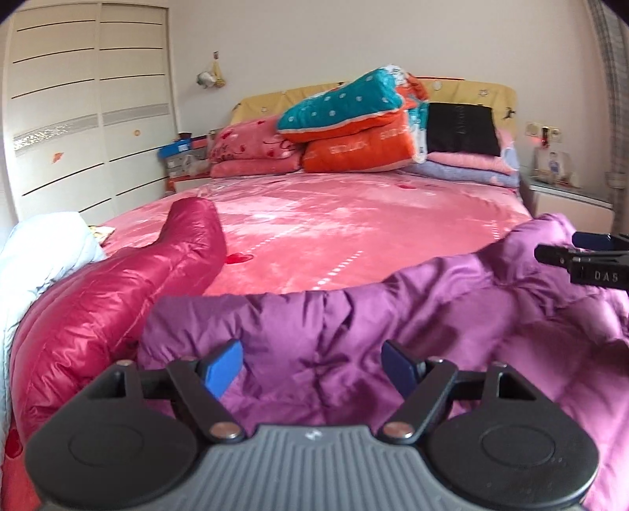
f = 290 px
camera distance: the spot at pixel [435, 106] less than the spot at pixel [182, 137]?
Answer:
Yes
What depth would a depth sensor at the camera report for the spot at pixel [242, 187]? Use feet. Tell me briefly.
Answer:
The depth is 4.1 ft.
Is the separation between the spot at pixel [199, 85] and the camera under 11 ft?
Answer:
Yes
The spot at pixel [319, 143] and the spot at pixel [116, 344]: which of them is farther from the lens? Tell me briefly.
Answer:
The spot at pixel [319, 143], it's more distant.
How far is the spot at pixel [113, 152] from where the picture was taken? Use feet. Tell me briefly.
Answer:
That's 5.7 ft.
